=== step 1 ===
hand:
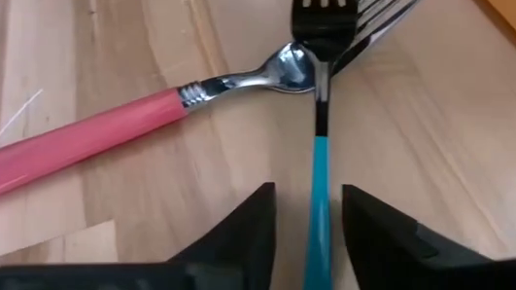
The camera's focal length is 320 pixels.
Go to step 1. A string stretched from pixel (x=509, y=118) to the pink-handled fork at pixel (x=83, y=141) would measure 15.8 cm.
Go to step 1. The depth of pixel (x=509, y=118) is 11.0 cm.
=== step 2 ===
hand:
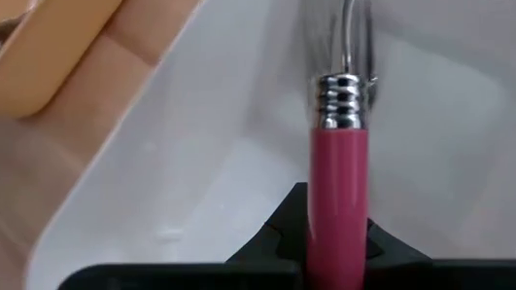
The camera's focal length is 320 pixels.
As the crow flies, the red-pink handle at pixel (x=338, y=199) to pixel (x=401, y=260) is 1.8 cm.
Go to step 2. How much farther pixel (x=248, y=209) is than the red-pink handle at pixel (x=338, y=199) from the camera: 12.4 cm.
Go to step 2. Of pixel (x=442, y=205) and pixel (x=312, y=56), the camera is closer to pixel (x=442, y=205).
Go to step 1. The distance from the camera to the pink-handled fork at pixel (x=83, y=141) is 11.9 cm.
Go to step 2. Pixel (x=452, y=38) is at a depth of 14.2 cm.
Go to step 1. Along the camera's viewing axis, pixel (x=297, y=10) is 10.8 cm out.
